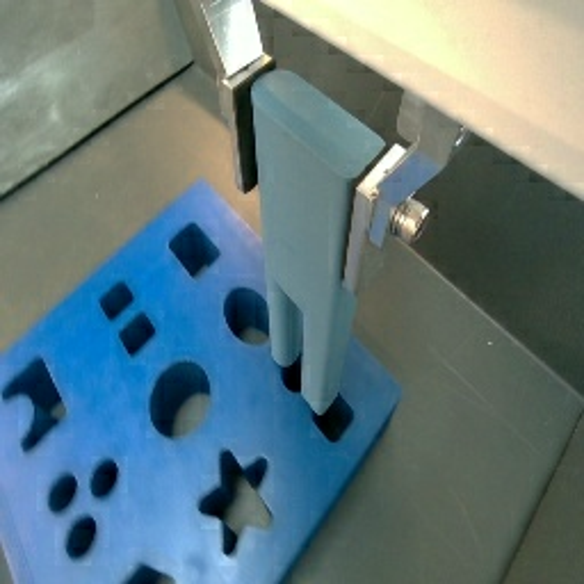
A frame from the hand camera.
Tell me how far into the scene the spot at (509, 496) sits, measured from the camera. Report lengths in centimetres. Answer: 25.2 centimetres or so.
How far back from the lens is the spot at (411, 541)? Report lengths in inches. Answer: About 9.6 inches from the camera.
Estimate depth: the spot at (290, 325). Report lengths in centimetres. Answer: Depth: 20.0 centimetres.
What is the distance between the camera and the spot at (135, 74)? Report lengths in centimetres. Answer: That's 47.6 centimetres.
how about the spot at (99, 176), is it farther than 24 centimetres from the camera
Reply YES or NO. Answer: YES
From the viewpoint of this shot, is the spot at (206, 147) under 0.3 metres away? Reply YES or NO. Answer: NO
